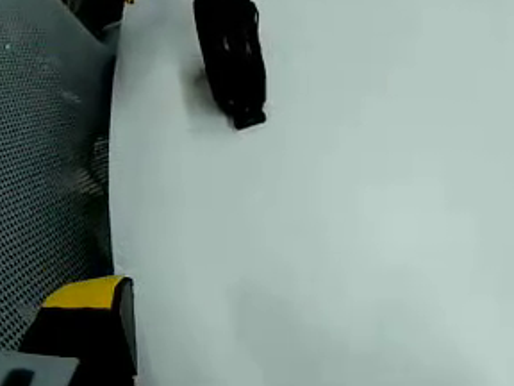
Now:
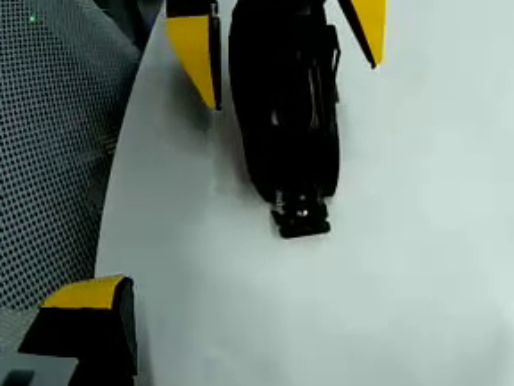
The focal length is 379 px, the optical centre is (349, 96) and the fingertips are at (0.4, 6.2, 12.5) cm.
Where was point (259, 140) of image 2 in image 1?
[215, 63]
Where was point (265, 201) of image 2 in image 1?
[222, 112]
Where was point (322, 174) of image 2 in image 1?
[257, 92]
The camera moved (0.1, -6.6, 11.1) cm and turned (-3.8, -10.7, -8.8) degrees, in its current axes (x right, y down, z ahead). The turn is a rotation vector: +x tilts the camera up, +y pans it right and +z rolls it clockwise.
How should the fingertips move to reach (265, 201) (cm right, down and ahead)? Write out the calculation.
Same point in image 1: (222, 112)
Lens distortion: small
Corrected for the turn = (222, 112) rotated by (3.8, 10.7, 8.8) degrees = (298, 73)
Parallax in y = 73 - 201 = -128 px
Pixels from centre = 73 - 96 = -23 px
Depth = (focal length · move down - pixels from centre · move ahead) / parallax = (379 · (-6.6) - (-23) · 11.1) / (-128) = (-2501.4 - (-255.3)) / (-128) = -2246.1 / (-128) = 17.5 cm
Right of the camera ≈ -4.1 cm
Down from the camera ≈ 5.1 cm
From the fingertips = (right, down, depth) - fingertips = (-4.1, 5.1, 17.5) - (0.4, 6.2, 12.5) = (-4.5, -1.1, 5.0) cm
Between the fingers? no
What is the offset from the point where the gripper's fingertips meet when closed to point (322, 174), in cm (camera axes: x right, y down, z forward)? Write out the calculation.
Same point in image 1: (257, 92)
Lens distortion: small
Corrected for the turn = (257, 92) rotated by (3.8, 10.7, 8.8) degrees = (333, 59)
Parallax in y = 59 - 174 = -115 px
Pixels from centre = 59 - 96 = -37 px
Depth = (focal length · move down - pixels from centre · move ahead) / parallax = (379 · (-6.6) - (-37) · 11.1) / (-115) = (-2501.4 - (-410.7)) / (-115) = -2090.7 / (-115) = 18.2 cm
Right of the camera = (x - centre x) · depth / focal length = (322 - 349) · 18.2 / 379 = -1.3 cm
Down from the camera = (y - centre y) · depth / focal length = (174 - 96) · 18.2 / 379 = 3.7 cm
From the fingertips = (right, down, depth) - fingertips = (-1.3, 3.7, 18.2) - (0.4, 6.2, 12.5) = (-1.7, -2.5, 5.7) cm
Between the fingers? no
